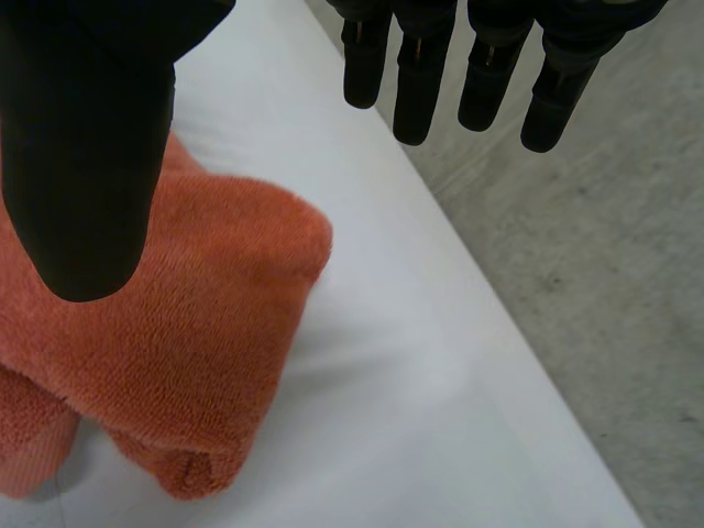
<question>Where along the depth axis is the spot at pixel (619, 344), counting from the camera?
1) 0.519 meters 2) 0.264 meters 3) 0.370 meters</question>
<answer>1</answer>
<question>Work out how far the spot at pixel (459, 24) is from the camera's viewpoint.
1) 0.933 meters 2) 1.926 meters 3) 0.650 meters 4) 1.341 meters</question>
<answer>3</answer>
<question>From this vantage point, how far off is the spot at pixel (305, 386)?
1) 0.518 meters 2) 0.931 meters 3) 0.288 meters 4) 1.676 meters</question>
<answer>3</answer>
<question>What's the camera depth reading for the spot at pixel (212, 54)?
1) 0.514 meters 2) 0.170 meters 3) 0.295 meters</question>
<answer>1</answer>
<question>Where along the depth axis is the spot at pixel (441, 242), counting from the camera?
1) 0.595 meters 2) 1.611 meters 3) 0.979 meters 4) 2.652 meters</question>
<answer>1</answer>
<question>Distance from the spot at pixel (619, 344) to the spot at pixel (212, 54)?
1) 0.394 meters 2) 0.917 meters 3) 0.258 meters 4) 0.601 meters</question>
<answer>4</answer>
